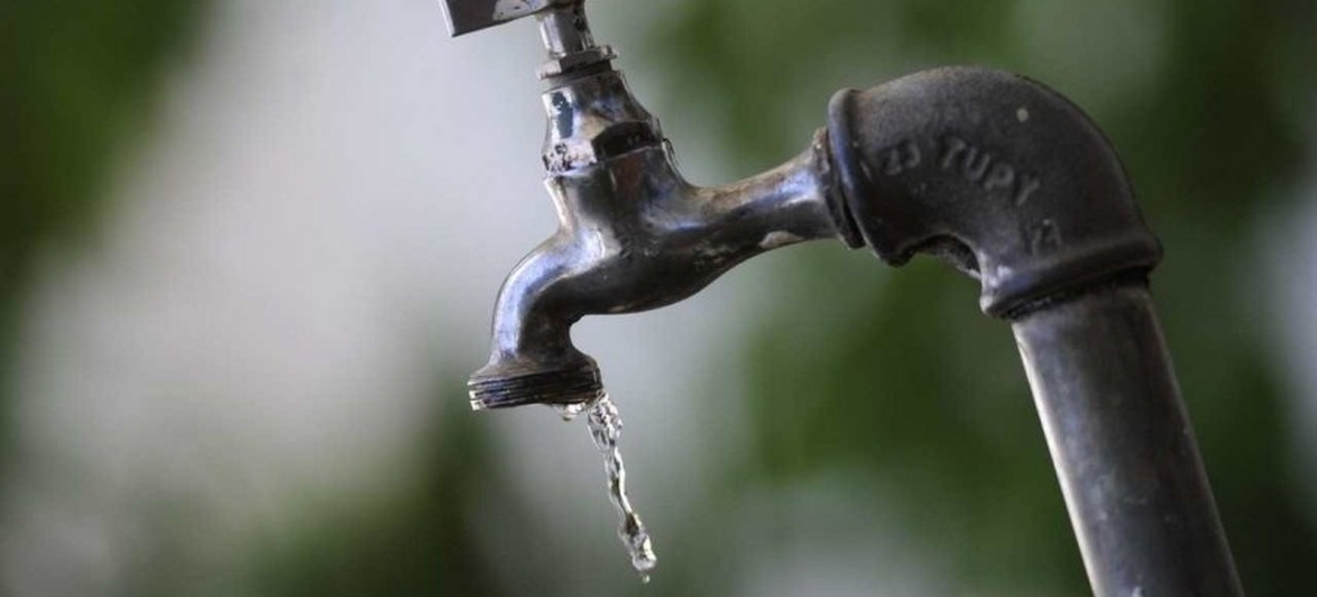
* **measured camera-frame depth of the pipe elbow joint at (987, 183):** 15.5 inches.
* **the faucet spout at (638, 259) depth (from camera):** 16.5 inches.
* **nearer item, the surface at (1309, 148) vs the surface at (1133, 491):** The surface at (1133, 491).
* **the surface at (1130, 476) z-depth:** 15.4 inches.
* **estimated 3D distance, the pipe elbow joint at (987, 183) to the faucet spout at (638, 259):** 2.5 inches.
